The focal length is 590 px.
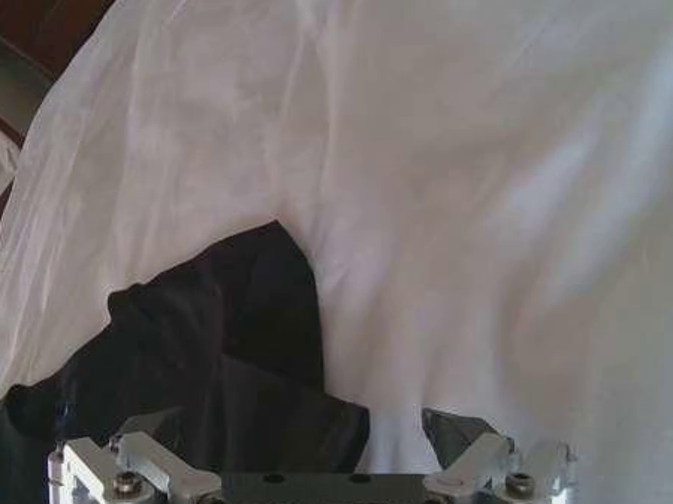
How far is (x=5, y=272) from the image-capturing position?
2.761 ft

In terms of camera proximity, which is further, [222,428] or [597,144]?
[222,428]

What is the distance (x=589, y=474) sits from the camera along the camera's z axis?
177 millimetres

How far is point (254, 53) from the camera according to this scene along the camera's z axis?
515 millimetres

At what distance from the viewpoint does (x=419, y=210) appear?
28.5cm

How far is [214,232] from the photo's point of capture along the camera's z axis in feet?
1.338

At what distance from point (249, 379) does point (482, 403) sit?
0.115 m

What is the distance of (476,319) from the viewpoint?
9.29 inches

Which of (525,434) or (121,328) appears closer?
(525,434)

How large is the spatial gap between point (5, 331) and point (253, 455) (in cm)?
55.5

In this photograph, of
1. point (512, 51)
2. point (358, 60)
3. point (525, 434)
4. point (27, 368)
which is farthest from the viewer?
point (27, 368)

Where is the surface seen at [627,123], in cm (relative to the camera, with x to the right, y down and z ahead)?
(10.5, -4.6, 22.7)

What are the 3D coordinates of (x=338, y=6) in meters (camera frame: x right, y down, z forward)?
(0.001, -0.175, 0.431)

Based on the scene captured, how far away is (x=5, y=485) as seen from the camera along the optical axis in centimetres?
41.3

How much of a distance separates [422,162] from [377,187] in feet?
0.092

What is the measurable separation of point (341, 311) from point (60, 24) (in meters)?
2.821

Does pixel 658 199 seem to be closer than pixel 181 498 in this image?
No

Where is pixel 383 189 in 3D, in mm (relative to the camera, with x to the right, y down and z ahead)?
(24, -32, 311)

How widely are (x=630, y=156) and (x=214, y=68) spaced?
44.0 centimetres

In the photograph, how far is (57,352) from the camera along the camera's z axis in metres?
0.497

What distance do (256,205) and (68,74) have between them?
1.110 metres

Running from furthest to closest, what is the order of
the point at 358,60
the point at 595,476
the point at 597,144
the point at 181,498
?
the point at 358,60 → the point at 597,144 → the point at 595,476 → the point at 181,498

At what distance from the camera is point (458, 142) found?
0.286 metres
